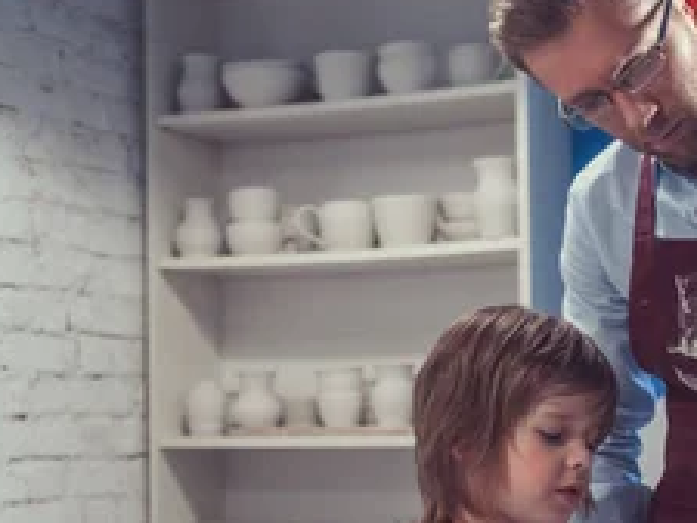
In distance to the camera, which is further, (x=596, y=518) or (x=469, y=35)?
(x=469, y=35)

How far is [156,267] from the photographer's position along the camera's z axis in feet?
12.1

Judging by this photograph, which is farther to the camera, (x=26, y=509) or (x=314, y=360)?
(x=314, y=360)

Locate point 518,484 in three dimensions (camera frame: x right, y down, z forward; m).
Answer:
(0.17, 0.22, 1.49)

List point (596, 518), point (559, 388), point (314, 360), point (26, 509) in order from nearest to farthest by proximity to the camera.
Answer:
point (559, 388) < point (596, 518) < point (26, 509) < point (314, 360)

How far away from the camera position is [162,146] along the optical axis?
3743 mm

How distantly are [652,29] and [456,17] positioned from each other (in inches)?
82.8

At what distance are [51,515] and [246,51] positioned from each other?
1.37m

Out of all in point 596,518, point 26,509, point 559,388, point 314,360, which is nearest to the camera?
point 559,388

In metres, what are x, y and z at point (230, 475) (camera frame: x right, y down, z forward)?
(-0.31, 0.56, 3.90)

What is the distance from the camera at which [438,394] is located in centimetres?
155

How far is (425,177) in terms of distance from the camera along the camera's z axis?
12.3ft

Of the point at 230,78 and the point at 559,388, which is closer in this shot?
the point at 559,388

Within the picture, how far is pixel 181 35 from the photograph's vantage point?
3884 millimetres

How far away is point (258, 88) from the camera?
144 inches

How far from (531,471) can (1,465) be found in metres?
1.95

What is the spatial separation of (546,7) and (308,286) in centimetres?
227

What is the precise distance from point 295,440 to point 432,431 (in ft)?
6.45

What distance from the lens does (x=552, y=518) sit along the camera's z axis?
4.91 ft

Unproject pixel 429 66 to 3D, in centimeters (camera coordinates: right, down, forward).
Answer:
(19, -45, 351)

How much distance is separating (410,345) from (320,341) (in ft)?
0.82

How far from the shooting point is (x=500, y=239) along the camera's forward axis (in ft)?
11.0

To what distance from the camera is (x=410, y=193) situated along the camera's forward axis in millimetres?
3701
